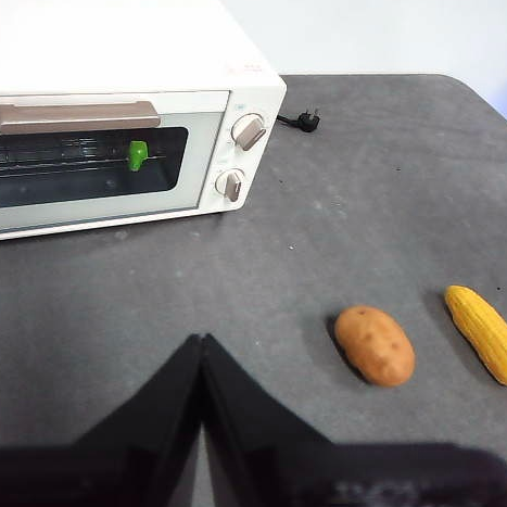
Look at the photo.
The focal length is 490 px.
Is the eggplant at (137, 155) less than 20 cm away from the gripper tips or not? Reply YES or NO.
NO
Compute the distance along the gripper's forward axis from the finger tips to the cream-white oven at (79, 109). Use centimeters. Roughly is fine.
33 cm
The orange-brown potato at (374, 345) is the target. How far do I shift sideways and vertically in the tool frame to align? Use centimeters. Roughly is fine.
right: 17 cm; down: 19 cm
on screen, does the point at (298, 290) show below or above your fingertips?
above
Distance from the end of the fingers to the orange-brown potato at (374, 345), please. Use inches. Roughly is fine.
16 in
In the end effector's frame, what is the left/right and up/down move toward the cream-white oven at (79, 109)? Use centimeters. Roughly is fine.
left: 10 cm; up: 4 cm
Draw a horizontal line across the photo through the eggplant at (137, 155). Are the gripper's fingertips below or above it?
below
